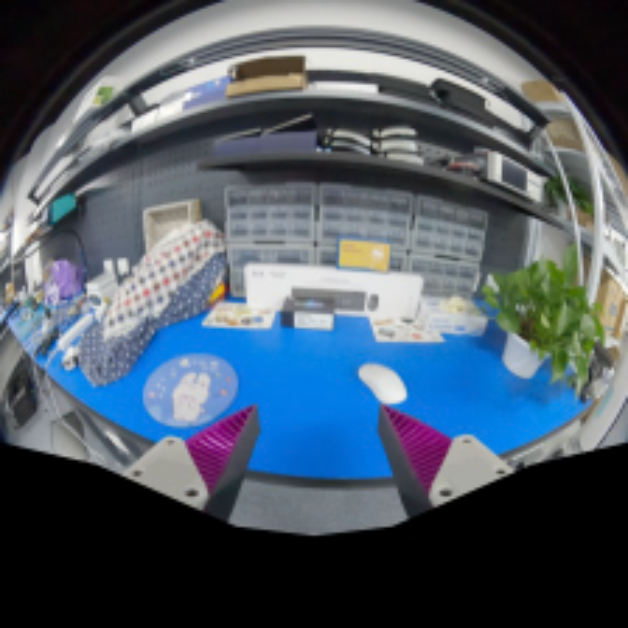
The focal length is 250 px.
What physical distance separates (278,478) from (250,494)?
0.889m

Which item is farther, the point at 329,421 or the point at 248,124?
the point at 248,124

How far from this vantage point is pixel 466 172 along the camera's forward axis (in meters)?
0.475

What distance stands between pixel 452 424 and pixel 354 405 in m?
0.200

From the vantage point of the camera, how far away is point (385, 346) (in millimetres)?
608

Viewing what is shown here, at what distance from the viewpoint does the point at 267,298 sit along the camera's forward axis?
73.6cm

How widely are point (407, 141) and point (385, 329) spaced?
552mm

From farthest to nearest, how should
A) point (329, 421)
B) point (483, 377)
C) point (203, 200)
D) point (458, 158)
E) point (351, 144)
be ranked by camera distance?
point (203, 200), point (458, 158), point (351, 144), point (483, 377), point (329, 421)

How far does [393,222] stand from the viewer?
0.669 meters

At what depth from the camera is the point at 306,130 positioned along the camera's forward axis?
0.563 m

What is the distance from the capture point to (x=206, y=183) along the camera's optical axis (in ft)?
2.553

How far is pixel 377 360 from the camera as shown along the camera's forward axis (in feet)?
1.824

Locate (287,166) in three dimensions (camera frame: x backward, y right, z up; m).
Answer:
(-0.665, -0.085, 0.456)

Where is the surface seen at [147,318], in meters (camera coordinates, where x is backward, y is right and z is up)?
(-0.583, -0.479, -0.014)

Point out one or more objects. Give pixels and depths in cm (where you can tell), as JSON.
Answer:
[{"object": "small white mouse", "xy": [382, 385], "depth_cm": 44.0}, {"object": "potted green plant", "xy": [542, 315]}, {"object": "blue table mat", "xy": [309, 407], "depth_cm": 42.5}]

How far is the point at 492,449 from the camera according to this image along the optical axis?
30.3cm

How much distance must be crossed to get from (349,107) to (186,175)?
0.661 metres
